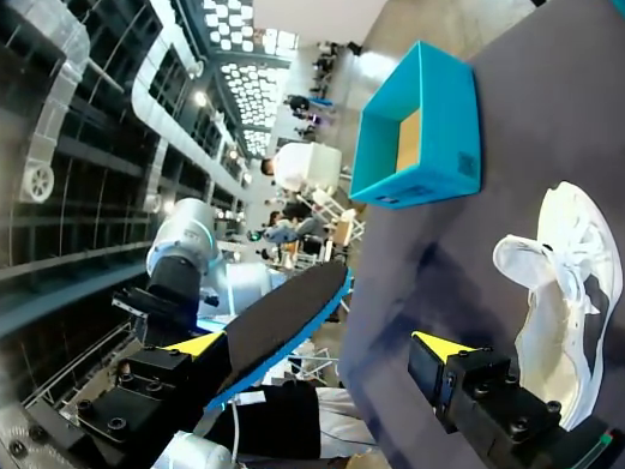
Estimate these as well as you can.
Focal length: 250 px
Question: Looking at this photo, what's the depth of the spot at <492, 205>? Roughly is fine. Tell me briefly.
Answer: The spot at <492, 205> sits 0.34 metres from the camera.

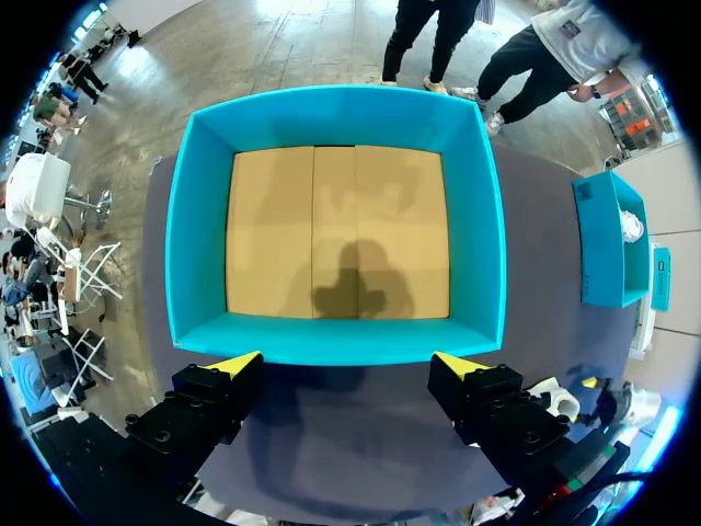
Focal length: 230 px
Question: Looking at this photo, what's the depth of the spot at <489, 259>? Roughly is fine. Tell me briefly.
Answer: The spot at <489, 259> sits 0.23 metres from the camera.

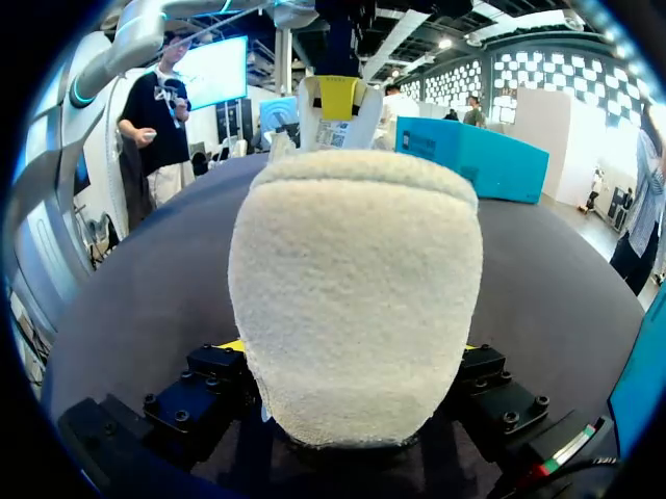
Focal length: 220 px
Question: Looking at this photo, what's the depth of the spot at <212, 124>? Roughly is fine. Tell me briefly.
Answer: The spot at <212, 124> sits 3.24 metres from the camera.

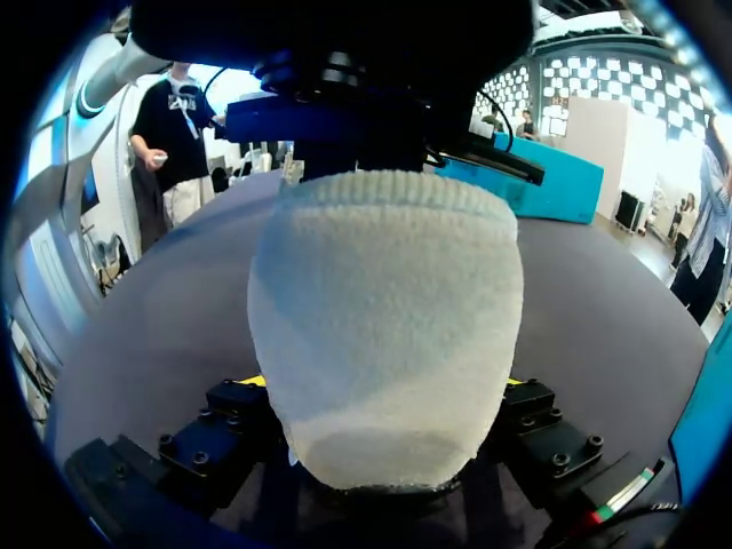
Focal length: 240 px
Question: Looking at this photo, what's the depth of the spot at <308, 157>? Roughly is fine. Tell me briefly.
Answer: The spot at <308, 157> sits 0.08 metres from the camera.

